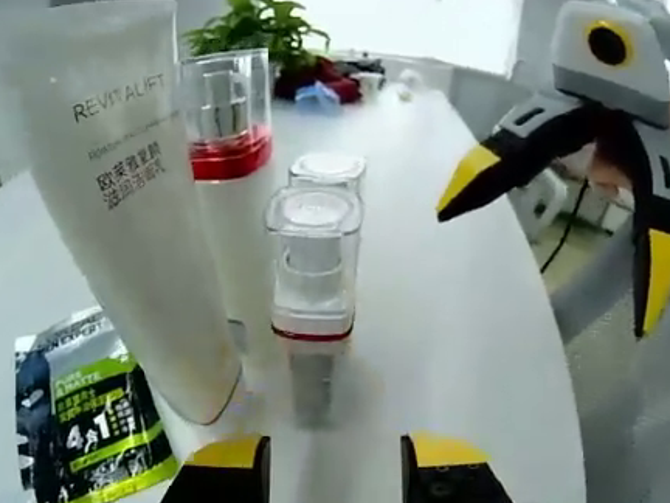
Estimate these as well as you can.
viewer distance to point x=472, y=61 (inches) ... 69.4
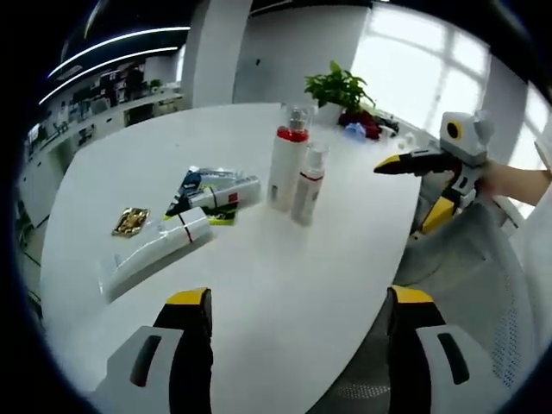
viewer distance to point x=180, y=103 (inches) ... 81.6
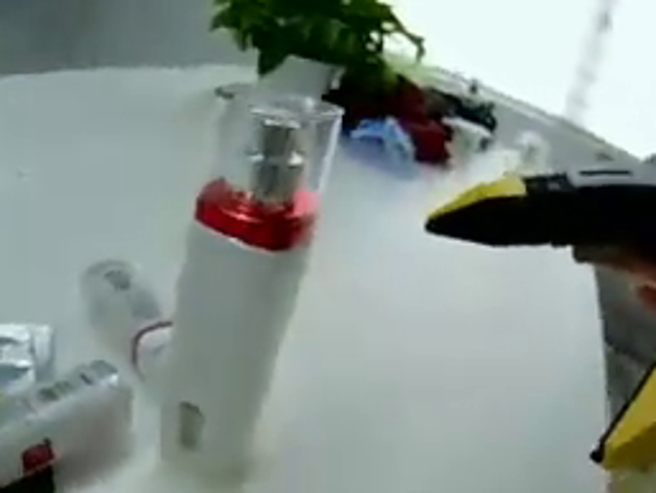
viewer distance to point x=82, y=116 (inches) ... 29.4
